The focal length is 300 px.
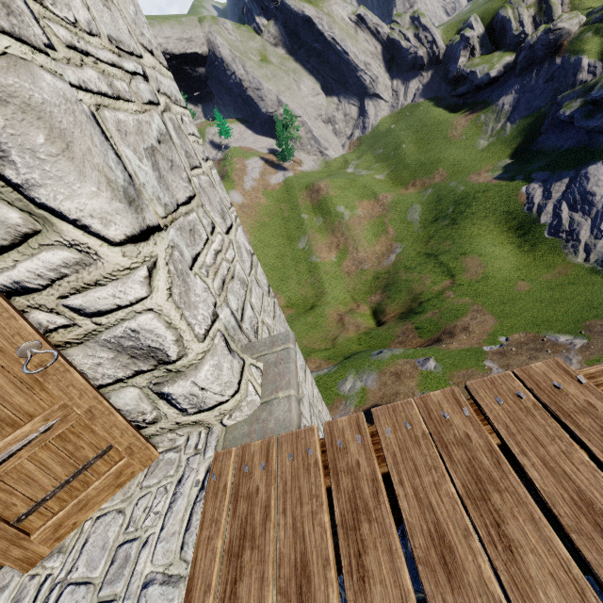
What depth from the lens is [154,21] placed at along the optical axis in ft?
212

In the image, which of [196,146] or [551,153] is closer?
[196,146]

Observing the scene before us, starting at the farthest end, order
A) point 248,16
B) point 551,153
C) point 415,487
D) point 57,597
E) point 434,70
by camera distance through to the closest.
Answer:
1. point 248,16
2. point 434,70
3. point 551,153
4. point 57,597
5. point 415,487

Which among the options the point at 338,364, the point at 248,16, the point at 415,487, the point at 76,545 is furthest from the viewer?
the point at 248,16

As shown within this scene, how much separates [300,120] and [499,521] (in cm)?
7866

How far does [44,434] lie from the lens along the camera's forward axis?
5.29ft

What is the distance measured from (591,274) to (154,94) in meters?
40.6

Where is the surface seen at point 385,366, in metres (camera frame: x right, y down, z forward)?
(7.25, 5.63, 25.91)

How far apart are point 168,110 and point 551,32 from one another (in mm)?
68877

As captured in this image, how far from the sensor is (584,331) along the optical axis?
2383 cm

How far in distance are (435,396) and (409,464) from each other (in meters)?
0.43

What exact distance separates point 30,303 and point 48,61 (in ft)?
3.63

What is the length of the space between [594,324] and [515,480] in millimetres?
32214

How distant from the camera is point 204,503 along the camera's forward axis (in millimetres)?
1659

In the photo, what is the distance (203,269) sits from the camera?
2688mm

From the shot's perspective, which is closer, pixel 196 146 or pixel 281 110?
pixel 196 146

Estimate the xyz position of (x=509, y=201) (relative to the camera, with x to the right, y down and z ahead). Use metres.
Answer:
(27.45, -13.26, 39.84)

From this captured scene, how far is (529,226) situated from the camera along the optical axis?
123 ft

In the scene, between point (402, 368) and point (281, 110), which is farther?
point (281, 110)

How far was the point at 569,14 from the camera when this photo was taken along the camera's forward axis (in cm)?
4397

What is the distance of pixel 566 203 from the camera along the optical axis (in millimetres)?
34750

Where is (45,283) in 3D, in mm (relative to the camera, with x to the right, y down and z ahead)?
(-1254, -90, 1479)

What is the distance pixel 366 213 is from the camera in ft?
174
